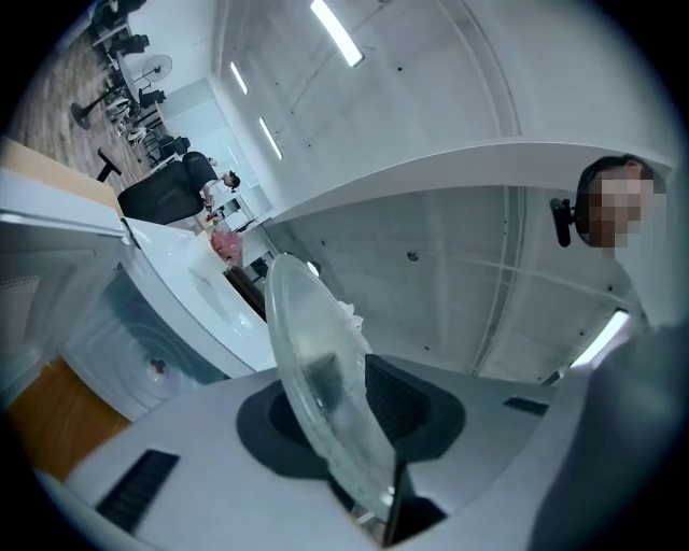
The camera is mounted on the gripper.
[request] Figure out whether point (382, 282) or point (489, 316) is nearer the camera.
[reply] Point (489, 316)
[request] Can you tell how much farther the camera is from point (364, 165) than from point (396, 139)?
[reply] 0.5 m
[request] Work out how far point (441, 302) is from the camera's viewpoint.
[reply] 2.8 m
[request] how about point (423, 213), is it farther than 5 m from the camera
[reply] No
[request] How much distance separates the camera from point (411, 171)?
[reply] 0.9 m
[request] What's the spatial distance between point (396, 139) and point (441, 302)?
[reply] 2.8 m
